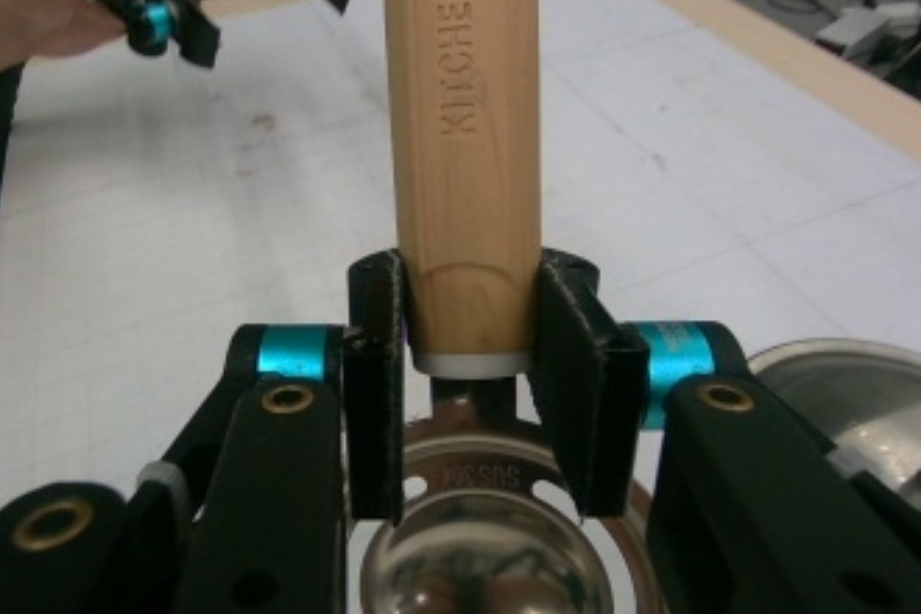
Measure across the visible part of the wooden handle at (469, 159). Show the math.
Real size ≈ 2.3 cm
Endpoints: (395, 163), (538, 156)
Size in the image = √((538 − 395)² + (163 − 156)²) = 143 px
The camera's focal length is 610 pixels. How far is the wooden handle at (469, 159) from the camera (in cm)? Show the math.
Distance from the camera = focal length × real size / size in the image = 610 × 2.3 / 143 = 9.8 cm
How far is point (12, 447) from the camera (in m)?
0.255
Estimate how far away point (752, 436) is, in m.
0.059
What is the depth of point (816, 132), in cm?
36.1
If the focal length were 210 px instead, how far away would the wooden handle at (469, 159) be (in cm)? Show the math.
Distance from the camera = focal length × real size / size in the image = 210 × 2.3 / 143 = 3.4 cm
